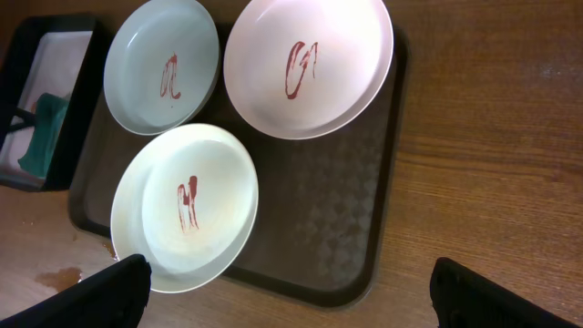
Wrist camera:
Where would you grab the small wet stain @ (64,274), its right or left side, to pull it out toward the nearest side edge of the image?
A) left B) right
A

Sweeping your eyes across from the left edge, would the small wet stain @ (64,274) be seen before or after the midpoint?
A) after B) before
B

